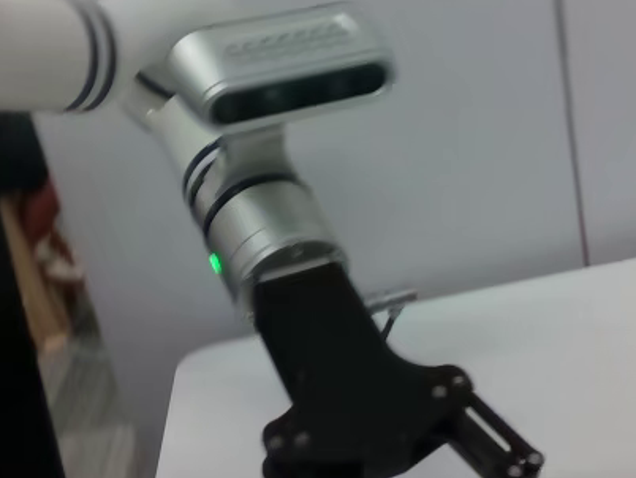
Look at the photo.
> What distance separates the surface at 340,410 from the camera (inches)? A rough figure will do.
about 16 inches
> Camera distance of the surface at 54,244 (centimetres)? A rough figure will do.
about 250 centimetres
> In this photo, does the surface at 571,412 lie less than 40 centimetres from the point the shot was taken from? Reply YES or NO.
NO
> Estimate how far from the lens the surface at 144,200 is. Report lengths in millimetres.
about 734 millimetres
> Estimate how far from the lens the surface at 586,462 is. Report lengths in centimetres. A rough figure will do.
about 54 centimetres
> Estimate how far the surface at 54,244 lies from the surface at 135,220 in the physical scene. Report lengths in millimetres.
about 1842 millimetres
